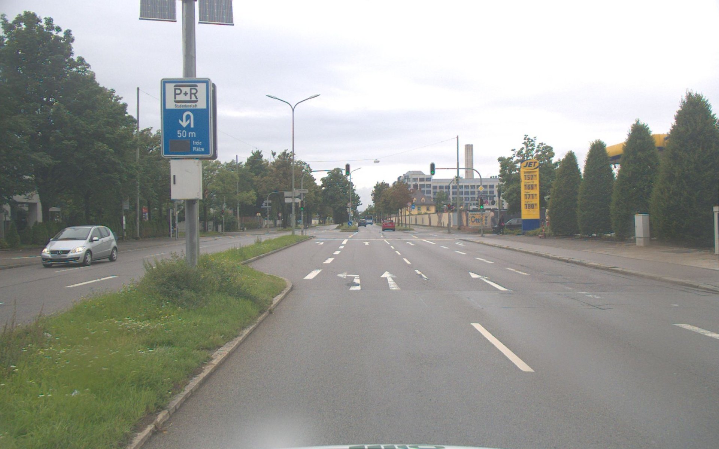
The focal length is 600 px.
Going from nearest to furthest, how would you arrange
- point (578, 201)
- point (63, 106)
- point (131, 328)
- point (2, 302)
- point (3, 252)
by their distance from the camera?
point (131, 328) → point (2, 302) → point (3, 252) → point (63, 106) → point (578, 201)

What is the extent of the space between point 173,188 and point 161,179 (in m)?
1.95

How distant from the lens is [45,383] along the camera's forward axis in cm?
479

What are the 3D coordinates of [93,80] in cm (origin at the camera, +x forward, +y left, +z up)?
(4175, 1877, 923)

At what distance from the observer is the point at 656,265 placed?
18925mm

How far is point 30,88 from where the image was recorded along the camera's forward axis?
125 ft

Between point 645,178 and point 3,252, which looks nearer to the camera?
point 645,178

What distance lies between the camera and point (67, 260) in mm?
24498

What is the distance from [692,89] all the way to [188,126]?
2277cm

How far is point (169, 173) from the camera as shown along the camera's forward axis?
188 feet

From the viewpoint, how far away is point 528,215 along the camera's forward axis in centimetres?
4963

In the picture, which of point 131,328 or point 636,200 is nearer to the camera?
point 131,328

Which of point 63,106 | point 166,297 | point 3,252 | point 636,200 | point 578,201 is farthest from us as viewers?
point 578,201

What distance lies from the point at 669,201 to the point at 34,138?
3671 cm

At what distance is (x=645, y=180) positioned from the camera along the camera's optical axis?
29.9 m

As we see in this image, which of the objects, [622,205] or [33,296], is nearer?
[33,296]

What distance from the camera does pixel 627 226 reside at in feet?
99.1

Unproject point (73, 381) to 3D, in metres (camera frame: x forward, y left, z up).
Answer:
(4.77, 2.30, -1.21)

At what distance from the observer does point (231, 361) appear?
6609 millimetres

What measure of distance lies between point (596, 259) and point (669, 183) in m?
6.19

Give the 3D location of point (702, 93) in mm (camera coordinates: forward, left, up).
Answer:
(26016, -14500, 5218)

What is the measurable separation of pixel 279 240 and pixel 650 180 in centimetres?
2100

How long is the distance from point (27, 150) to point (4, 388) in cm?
3439
